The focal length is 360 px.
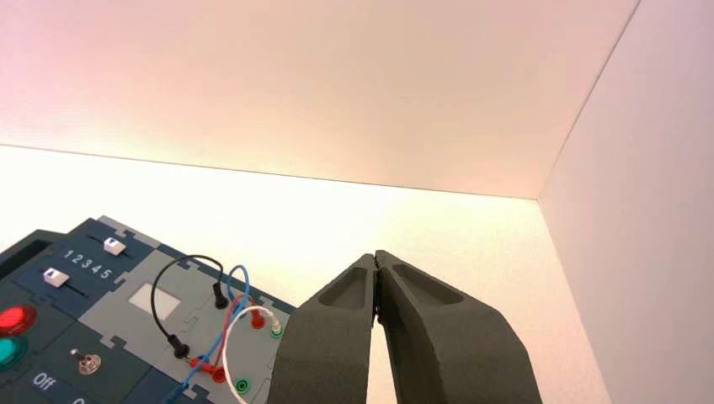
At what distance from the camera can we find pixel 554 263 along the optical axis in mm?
520

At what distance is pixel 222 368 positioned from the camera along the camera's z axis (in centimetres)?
31.7

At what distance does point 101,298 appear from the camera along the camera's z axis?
36.3cm

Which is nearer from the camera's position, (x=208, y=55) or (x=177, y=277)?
(x=177, y=277)

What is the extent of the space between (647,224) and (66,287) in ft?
2.028

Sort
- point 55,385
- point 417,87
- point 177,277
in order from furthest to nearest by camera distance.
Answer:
point 417,87 > point 177,277 > point 55,385

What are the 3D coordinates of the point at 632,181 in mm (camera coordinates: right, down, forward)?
(316, -21, 404)

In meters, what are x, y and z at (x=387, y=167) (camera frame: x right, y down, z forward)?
(0.054, -0.055, 0.603)

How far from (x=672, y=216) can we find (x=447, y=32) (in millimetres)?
318

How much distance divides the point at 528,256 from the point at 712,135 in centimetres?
26.1

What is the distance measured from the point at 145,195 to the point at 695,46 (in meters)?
0.729

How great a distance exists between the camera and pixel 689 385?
32.7 cm

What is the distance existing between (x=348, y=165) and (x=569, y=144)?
0.342 meters

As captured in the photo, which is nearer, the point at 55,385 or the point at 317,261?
the point at 55,385

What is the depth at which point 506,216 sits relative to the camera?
584 millimetres

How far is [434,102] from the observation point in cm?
51.6

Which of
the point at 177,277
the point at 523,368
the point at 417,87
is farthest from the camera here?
the point at 417,87

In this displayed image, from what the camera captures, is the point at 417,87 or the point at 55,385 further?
the point at 417,87

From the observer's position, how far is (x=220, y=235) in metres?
0.534

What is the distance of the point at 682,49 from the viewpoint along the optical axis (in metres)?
0.353

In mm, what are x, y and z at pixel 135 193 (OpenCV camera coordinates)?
(-364, -11, 592)

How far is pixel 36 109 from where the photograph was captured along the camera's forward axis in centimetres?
60.9

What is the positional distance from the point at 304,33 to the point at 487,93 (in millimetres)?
262
